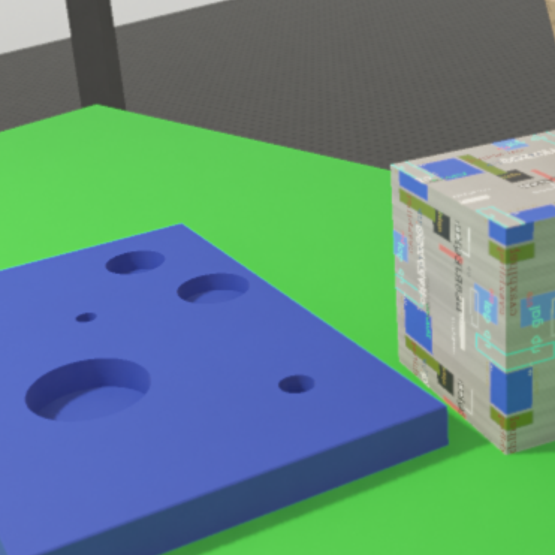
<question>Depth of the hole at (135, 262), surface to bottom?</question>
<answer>Approximately 9 mm.</answer>
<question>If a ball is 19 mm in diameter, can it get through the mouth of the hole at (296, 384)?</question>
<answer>No.</answer>
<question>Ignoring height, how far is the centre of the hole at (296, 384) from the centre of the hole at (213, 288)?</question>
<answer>Approximately 88 mm.</answer>
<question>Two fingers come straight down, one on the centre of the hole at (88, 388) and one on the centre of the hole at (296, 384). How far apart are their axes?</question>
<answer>Approximately 71 mm.</answer>
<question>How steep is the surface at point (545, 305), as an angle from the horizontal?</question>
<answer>Approximately 90°.</answer>
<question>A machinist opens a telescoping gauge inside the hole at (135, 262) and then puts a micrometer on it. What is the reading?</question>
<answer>Approximately 26 mm.</answer>
